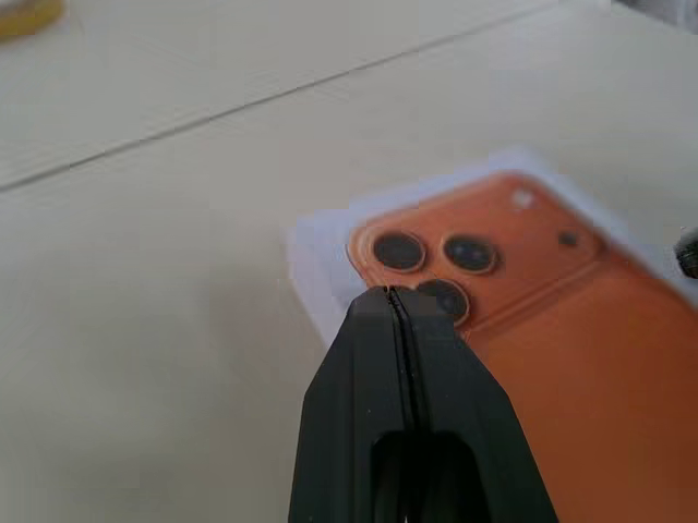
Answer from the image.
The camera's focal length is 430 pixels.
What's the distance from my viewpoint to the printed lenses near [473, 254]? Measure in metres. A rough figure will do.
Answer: 0.13 metres
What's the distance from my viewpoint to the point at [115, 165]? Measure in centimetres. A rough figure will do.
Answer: 16 centimetres
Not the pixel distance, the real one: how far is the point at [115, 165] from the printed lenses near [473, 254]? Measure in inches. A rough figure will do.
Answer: 5 inches
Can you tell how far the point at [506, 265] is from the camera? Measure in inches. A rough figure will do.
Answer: 5 inches
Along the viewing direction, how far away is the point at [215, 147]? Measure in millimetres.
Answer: 178 millimetres
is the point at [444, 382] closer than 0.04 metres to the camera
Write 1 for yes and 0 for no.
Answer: 0
